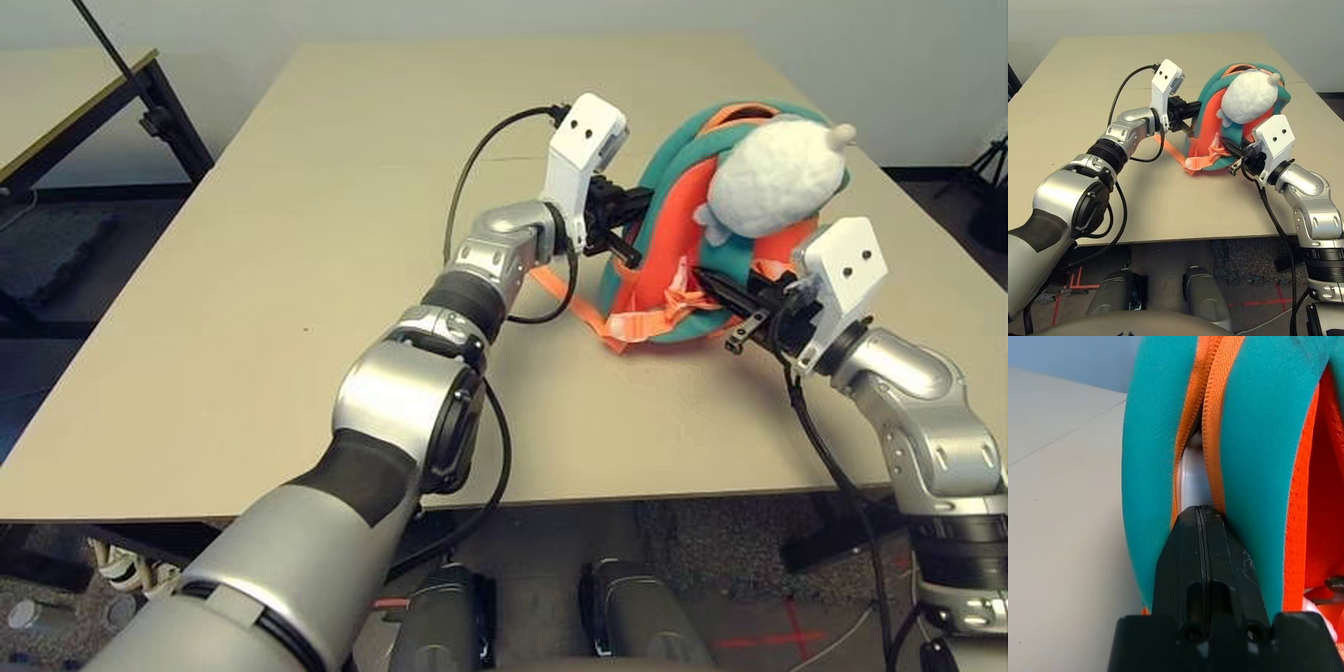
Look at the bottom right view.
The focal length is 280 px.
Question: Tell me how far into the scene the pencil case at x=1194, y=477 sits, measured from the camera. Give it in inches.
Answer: 4.1 in

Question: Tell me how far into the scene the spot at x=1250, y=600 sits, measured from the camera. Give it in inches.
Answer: 2.6 in

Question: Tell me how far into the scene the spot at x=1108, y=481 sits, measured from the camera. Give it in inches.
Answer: 15.8 in

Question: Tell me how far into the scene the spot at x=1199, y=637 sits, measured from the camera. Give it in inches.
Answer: 2.4 in

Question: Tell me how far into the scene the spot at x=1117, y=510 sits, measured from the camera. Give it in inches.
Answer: 14.0 in

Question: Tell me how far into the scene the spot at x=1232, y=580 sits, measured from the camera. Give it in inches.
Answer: 2.8 in

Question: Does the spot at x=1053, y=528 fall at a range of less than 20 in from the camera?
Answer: Yep

